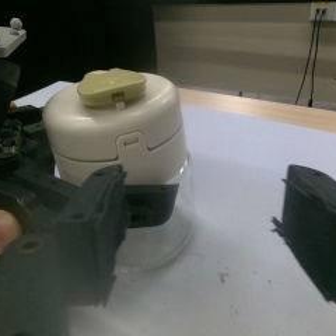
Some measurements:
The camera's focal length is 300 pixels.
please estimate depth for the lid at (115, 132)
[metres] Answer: 0.148 m.
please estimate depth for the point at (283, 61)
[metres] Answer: 1.356 m.
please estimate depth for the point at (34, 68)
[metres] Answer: 0.908 m.
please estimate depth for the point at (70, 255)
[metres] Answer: 0.072 m.
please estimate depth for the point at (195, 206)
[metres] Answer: 0.256 m.
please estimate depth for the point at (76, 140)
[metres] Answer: 0.150 m.
